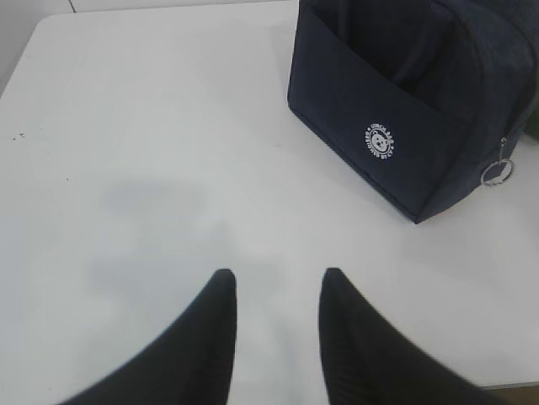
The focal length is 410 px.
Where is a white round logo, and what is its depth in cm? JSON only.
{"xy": [379, 138], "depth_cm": 29.7}
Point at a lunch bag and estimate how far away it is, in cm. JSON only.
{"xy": [418, 89], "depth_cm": 24.8}
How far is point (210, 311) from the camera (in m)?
0.09
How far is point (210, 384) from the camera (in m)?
0.08
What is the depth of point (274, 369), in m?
0.25
